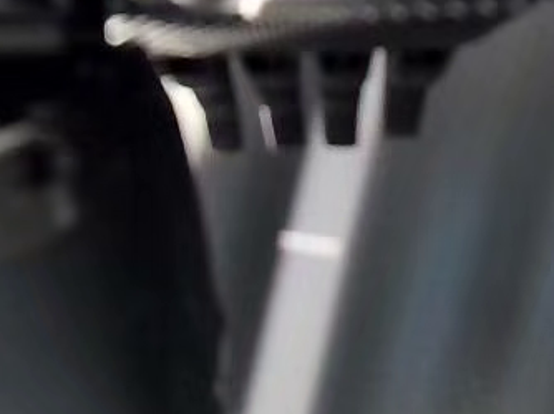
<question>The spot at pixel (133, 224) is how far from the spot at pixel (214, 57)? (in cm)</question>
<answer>3.8cm</answer>
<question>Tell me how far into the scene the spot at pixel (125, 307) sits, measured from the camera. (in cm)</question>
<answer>7.0cm</answer>
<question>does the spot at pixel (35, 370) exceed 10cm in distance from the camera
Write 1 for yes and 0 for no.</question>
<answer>0</answer>
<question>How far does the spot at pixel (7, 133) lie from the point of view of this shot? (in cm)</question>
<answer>5.9cm</answer>
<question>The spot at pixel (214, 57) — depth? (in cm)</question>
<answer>9.0cm</answer>
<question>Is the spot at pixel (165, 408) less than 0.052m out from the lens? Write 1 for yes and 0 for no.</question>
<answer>0</answer>
